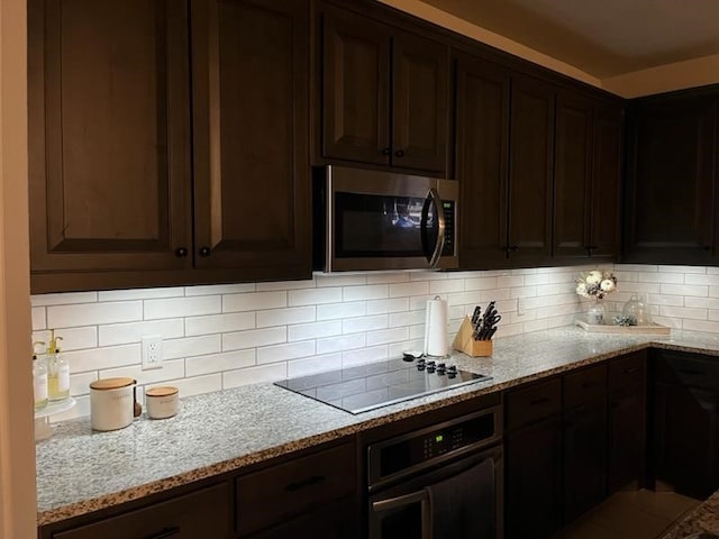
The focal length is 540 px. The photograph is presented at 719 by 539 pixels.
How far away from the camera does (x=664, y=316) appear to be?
3648 millimetres

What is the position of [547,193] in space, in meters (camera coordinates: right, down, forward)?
(1.02, -0.41, 2.93)

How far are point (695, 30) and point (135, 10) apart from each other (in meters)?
2.96

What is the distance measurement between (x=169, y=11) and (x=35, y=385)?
113 cm

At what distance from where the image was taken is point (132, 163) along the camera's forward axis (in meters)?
1.50

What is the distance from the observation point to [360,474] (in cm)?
175

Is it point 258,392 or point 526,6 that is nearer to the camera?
point 258,392

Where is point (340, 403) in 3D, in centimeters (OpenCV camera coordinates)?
(-7, 47, 191)

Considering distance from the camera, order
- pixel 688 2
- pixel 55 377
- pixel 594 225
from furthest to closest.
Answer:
pixel 594 225 → pixel 688 2 → pixel 55 377

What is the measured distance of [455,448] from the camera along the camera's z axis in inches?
80.2

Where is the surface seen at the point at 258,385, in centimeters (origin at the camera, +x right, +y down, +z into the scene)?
(-40, 46, 215)

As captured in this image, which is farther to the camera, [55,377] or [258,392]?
[258,392]

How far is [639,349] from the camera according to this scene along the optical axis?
306 cm

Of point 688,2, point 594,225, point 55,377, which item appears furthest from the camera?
point 594,225

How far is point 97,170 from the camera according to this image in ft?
4.73

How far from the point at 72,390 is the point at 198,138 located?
0.90 m

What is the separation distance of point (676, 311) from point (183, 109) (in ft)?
11.1

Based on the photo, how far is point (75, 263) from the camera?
1410mm

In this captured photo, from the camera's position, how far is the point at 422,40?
2.28 meters

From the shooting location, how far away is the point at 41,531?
1.14 m

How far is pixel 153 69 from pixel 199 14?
24 centimetres

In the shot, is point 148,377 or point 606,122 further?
point 606,122

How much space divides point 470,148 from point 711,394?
1.90m
